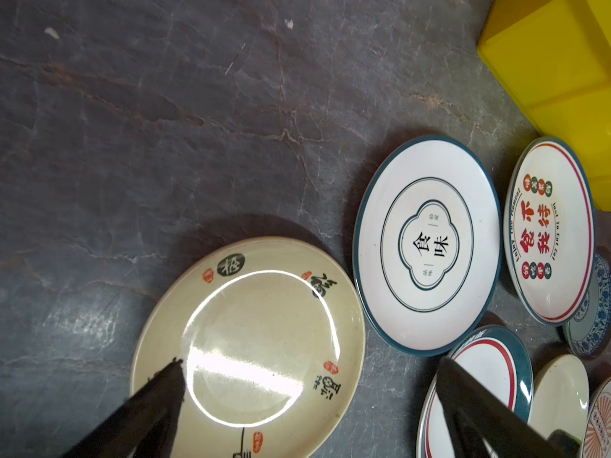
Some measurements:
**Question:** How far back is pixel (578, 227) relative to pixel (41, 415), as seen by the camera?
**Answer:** 188 millimeters farther.

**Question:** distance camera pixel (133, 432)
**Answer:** About 70 millimeters from the camera.

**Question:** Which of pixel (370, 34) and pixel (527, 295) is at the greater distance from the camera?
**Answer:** Pixel (527, 295), I'd say.

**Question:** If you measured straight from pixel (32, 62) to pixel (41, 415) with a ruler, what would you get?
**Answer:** 172 millimeters or so.

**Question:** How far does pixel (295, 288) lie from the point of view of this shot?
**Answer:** It's roughly 192 millimeters from the lens.

